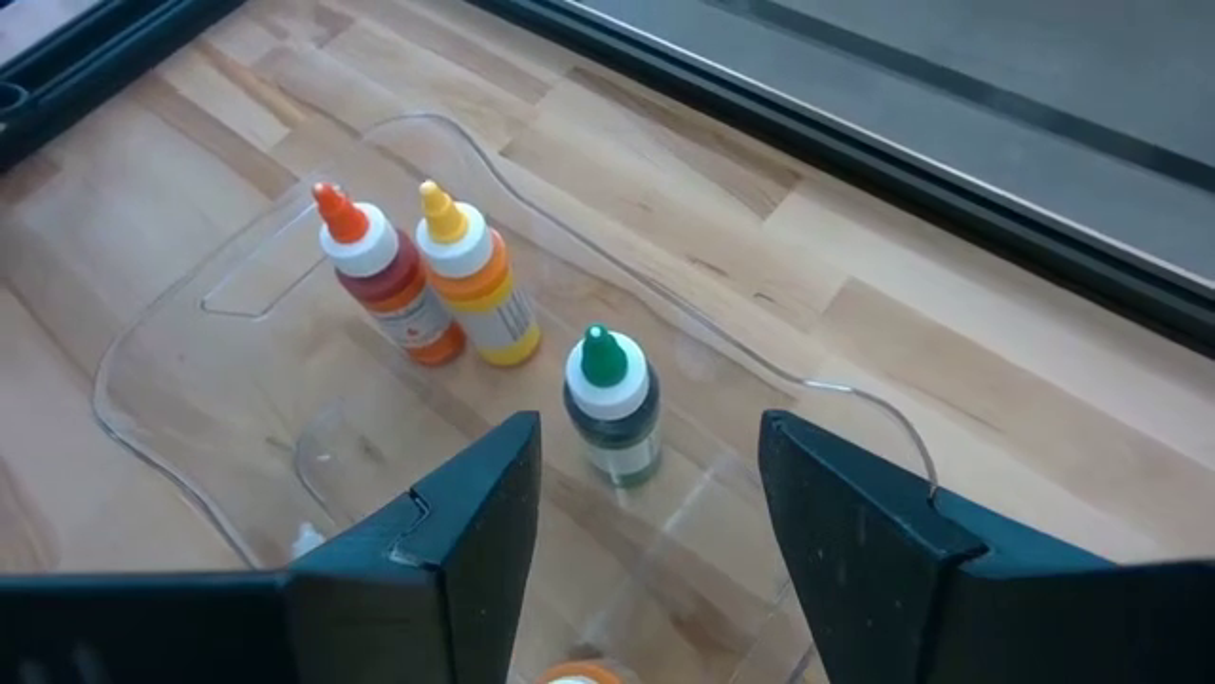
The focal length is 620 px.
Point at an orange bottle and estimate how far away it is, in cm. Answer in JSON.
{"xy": [369, 249], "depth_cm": 24.2}
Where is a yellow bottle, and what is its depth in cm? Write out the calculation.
Location: (462, 246)
Endpoints: (434, 289), (507, 257)
Apparent size = √((507 − 434)² + (289 − 257)²) = 80 px
Actual size ≈ 3.2 cm
Distance from the camera = focal length × actual size / apparent size = 620 × 3.2 / 80 = 24.8 cm
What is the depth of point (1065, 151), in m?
1.380
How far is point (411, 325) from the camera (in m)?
0.283
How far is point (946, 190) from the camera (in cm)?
31.9
